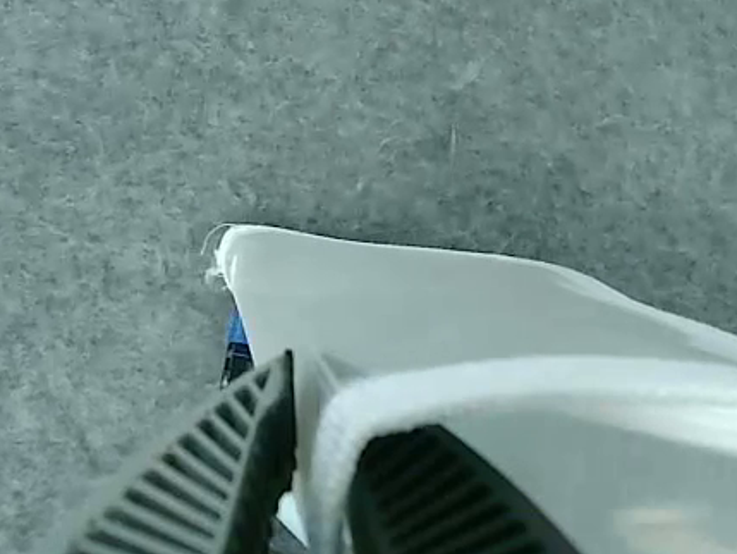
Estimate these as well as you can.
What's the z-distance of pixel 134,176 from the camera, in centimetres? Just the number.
30.5
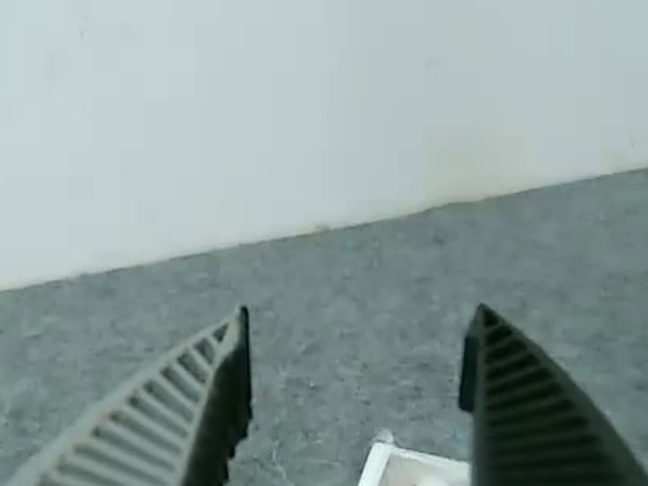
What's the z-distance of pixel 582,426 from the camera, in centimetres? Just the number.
9.2
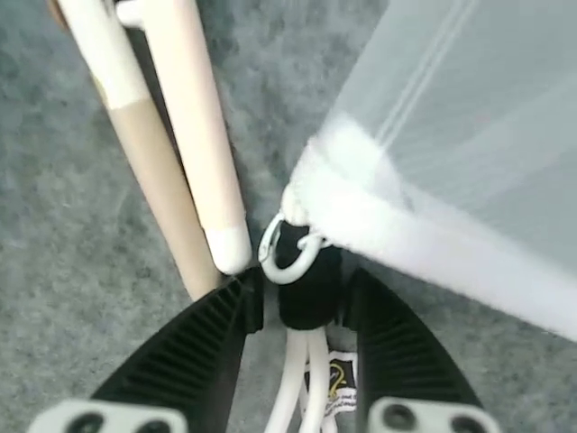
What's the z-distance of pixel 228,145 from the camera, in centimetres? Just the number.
10.4
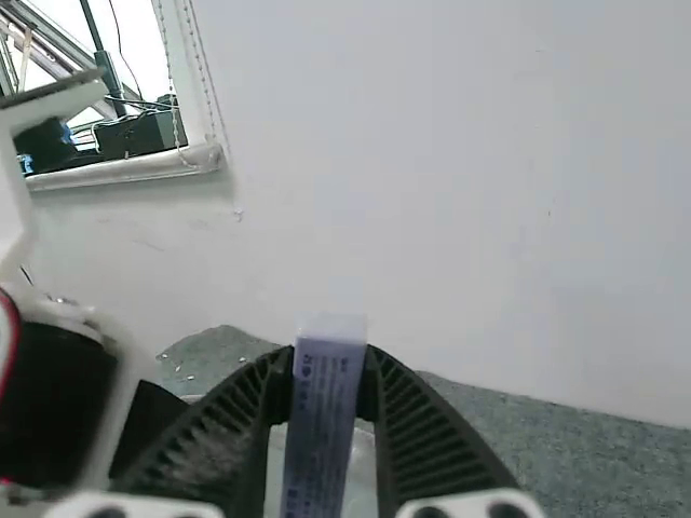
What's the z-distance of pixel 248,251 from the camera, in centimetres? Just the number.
65.0
